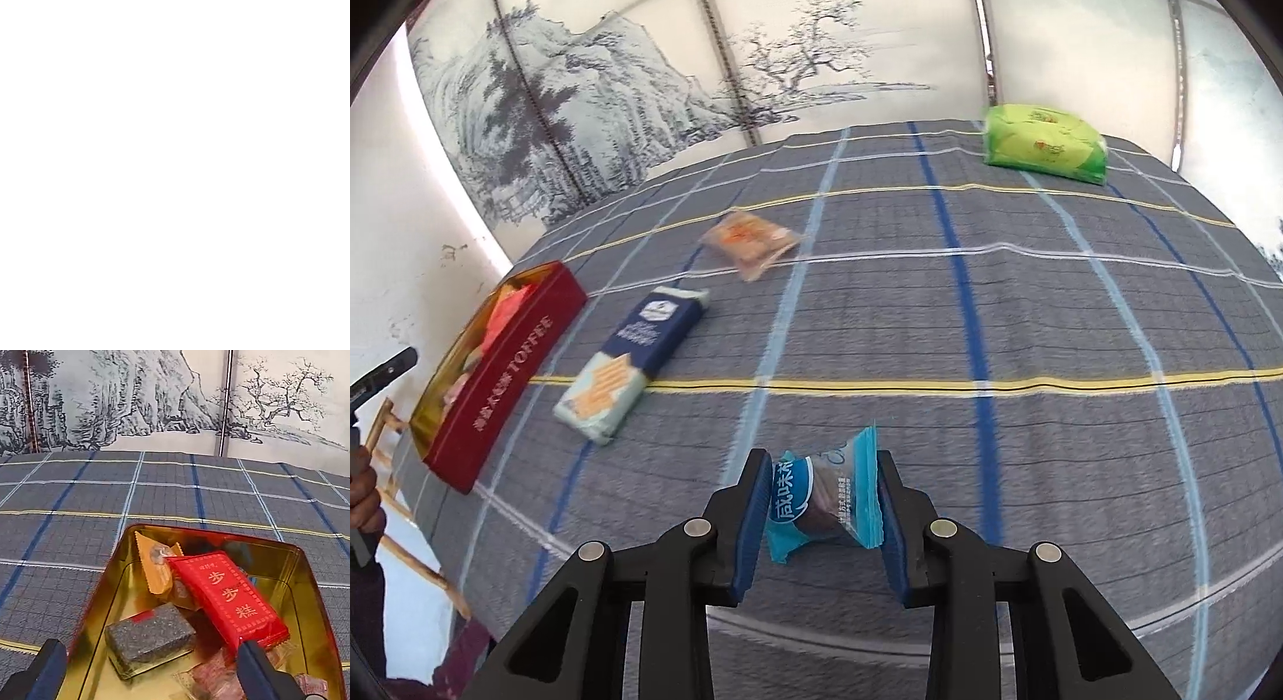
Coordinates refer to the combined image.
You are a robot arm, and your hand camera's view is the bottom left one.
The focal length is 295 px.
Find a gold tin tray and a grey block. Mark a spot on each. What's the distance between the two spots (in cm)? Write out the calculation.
Gold tin tray: pixel (320, 605), depth ≈ 20.8 cm
Grey block: pixel (149, 643), depth ≈ 20.4 cm
Offset in the image plane ≈ 14.0 cm
Depth offset = 20.8 − 20.4 = 0.4 cm
Distance = √(offset in the image plane² + depth offset²) = √(14.0² + 0.4²) = 14.0 cm
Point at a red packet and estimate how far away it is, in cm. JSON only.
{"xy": [230, 601], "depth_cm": 22.3}
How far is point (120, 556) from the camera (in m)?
0.259
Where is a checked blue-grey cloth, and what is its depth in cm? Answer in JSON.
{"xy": [1, 577], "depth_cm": 29.2}
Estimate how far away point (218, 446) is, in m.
0.716
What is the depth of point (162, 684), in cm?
20.8
